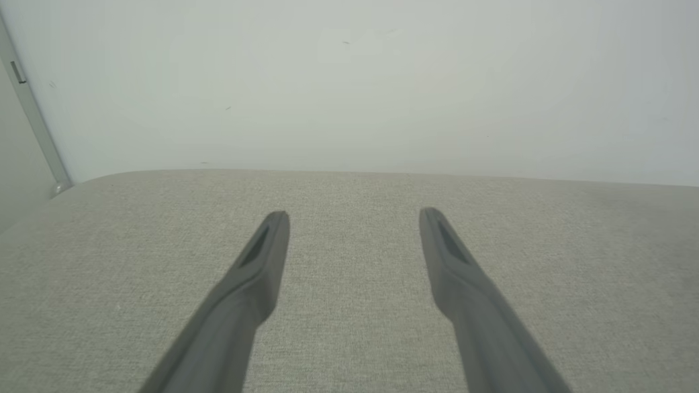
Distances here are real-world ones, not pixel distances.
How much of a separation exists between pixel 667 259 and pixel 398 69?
0.454m

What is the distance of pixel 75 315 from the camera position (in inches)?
9.99

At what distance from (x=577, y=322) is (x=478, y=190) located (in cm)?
21.4

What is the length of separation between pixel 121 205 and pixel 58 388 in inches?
9.20

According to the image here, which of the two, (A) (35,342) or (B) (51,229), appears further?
(B) (51,229)

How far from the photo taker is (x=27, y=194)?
1.996ft

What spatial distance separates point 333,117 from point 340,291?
409mm

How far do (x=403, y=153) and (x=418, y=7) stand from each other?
0.831 ft

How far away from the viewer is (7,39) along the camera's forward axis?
541mm

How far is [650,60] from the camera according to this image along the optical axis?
553mm

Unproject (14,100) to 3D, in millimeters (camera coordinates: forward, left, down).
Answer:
(566, 568, -164)

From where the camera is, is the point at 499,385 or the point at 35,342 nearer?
the point at 499,385

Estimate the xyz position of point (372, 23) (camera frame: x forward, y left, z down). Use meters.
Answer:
(0.534, -0.037, -0.283)

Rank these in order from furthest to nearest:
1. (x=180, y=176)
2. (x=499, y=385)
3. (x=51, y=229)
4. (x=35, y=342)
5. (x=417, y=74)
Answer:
1. (x=417, y=74)
2. (x=180, y=176)
3. (x=51, y=229)
4. (x=35, y=342)
5. (x=499, y=385)

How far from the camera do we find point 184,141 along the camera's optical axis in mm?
651

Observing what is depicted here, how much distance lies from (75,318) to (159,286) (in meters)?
0.058

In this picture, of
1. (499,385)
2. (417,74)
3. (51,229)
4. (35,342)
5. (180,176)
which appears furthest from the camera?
(417,74)

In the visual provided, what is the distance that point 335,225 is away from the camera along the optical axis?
1.163 ft

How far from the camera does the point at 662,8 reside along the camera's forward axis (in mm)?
510

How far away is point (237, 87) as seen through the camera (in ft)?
1.947

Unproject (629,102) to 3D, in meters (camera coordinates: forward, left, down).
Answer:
(0.593, -0.540, -0.183)

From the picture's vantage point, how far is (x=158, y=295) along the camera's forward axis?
271 millimetres

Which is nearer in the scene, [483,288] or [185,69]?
[483,288]
